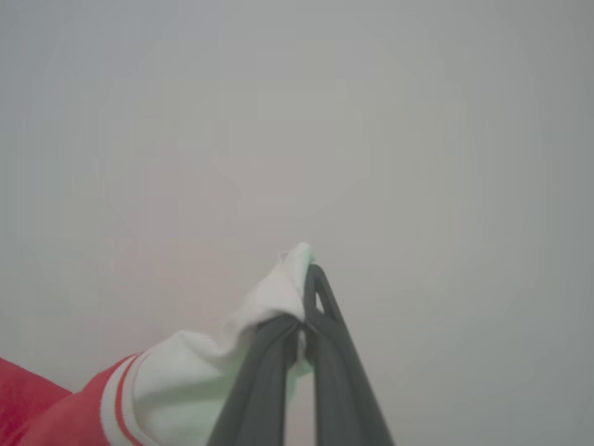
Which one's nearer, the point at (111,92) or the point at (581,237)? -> The point at (581,237)
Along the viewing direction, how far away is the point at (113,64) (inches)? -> 15.1 in
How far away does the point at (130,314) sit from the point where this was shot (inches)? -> 16.0 in
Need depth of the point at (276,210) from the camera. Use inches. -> 14.3 in
